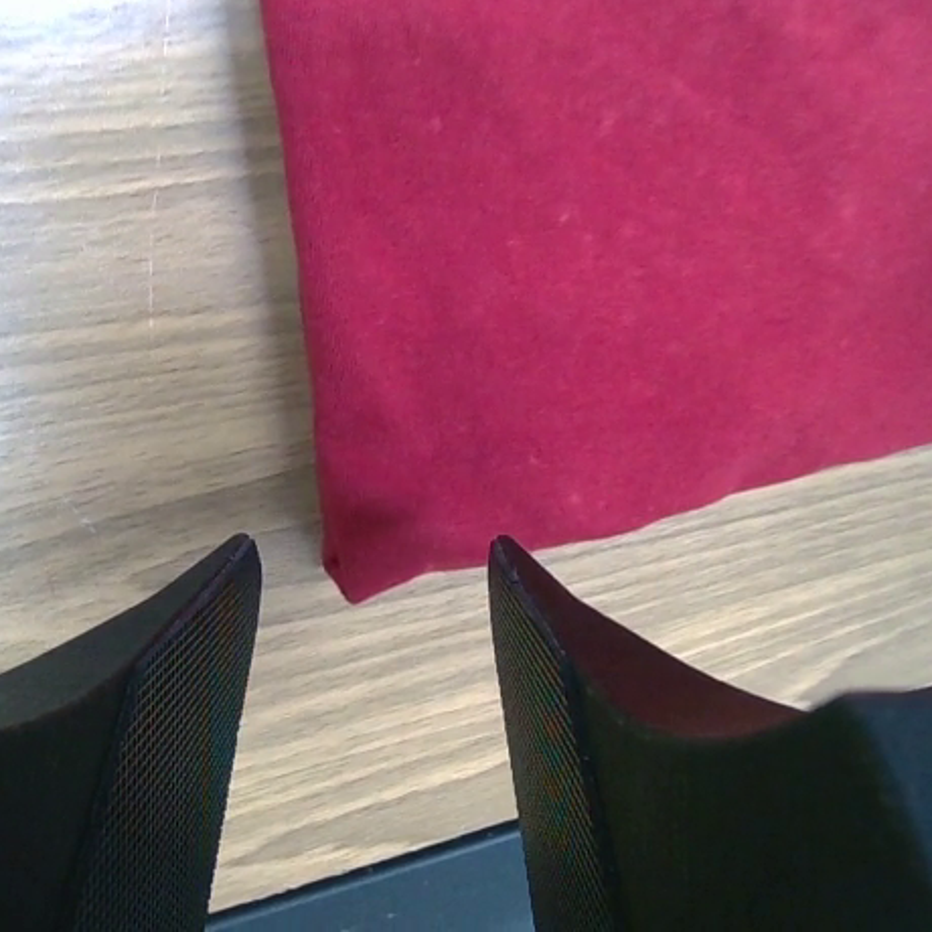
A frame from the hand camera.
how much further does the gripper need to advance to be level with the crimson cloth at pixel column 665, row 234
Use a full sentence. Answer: The crimson cloth at pixel column 665, row 234 lies ahead of the gripper tips, along the gripper axis, by 2.6 in.
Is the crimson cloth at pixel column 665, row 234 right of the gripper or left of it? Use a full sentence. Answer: To grasp the crimson cloth at pixel column 665, row 234, the jaws have to slide right.
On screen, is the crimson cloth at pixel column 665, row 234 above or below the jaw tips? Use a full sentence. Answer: The crimson cloth at pixel column 665, row 234 appears above the jaw tips in the 2D image.
